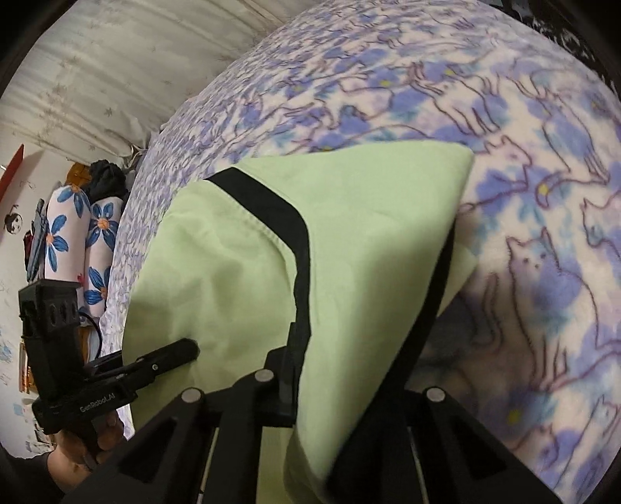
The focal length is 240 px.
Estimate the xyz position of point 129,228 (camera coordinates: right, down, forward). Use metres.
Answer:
(-0.653, -0.140, 0.664)

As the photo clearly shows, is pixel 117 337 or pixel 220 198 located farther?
pixel 117 337

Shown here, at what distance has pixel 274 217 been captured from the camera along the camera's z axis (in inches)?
7.13

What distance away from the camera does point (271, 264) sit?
174mm

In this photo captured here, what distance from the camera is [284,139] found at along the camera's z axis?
0.271 metres

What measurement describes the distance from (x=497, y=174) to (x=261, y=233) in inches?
7.51

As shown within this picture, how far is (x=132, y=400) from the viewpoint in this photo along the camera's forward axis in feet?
0.354

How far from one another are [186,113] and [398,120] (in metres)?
0.978

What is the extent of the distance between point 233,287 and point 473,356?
17.6cm

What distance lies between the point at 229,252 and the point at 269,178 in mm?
75

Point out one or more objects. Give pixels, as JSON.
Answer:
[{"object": "curtain", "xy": [116, 70]}]

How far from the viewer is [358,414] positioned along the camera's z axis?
0.065 m

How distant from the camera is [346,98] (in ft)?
0.769

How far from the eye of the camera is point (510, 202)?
0.381 ft

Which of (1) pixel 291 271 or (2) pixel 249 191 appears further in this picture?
(2) pixel 249 191

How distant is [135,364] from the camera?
0.415 ft

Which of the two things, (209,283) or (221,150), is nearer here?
(209,283)

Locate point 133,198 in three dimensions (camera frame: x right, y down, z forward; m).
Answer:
(-0.721, -0.279, 0.737)
